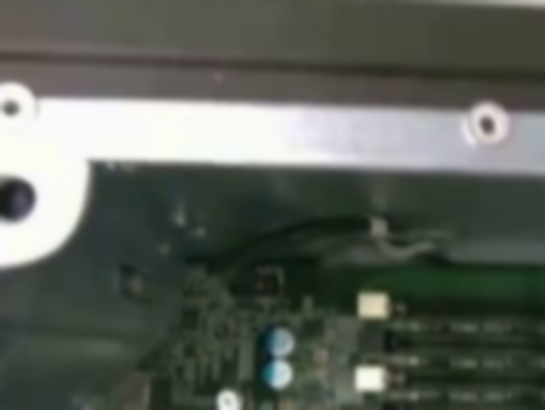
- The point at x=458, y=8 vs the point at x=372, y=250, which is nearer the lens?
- The point at x=458, y=8.
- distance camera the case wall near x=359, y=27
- Around 0.08 m.
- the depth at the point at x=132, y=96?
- Around 0.09 m.
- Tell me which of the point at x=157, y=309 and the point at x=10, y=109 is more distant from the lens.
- The point at x=157, y=309.
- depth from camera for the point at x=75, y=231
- Around 0.08 m.
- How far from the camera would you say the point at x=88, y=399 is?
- Around 0.16 m.
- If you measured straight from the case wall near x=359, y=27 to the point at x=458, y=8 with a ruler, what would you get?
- Around 0.01 m.
